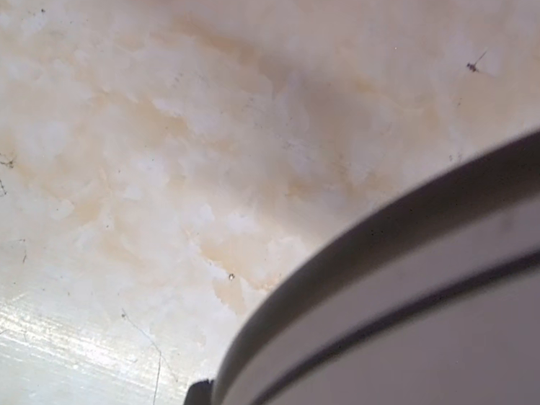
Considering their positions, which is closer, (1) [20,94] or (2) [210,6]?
(1) [20,94]

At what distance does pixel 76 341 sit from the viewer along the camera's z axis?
27.4cm

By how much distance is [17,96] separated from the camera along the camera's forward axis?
0.233 meters

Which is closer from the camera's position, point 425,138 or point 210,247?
point 210,247

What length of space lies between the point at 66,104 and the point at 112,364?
0.141 m

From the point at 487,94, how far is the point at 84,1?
0.268 meters

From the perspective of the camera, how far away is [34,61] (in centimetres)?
23.3

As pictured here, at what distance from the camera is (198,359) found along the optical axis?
304mm

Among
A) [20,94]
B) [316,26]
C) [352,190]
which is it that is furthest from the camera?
[352,190]

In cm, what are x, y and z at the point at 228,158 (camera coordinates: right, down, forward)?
(-2.5, -2.5, 28.3)

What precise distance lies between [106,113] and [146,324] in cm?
11.7

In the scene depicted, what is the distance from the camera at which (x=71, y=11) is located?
23.3cm

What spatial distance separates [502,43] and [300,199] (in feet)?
0.574

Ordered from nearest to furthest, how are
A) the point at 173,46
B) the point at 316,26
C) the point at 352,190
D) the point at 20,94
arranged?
the point at 20,94 → the point at 173,46 → the point at 316,26 → the point at 352,190

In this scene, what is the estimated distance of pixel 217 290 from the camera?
0.298 metres

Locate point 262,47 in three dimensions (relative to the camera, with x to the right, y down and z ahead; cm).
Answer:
(-0.5, -8.5, 27.5)

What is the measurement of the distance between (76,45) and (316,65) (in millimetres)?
139

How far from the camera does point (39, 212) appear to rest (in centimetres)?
25.0

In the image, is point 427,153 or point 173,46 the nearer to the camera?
point 173,46

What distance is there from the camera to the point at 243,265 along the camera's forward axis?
0.301 metres

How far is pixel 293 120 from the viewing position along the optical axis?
0.293 metres

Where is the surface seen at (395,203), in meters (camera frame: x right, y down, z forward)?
(0.015, 0.000, 0.063)
